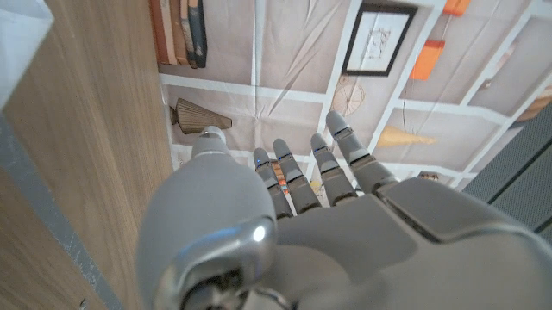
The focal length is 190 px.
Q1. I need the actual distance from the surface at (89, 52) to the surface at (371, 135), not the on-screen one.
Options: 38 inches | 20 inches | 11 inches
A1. 20 inches

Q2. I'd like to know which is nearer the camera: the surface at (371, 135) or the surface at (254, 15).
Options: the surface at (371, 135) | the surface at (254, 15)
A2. the surface at (254, 15)

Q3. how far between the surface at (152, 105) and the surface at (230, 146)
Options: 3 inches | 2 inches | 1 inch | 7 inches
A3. 7 inches

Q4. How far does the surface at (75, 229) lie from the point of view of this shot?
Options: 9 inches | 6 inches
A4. 9 inches

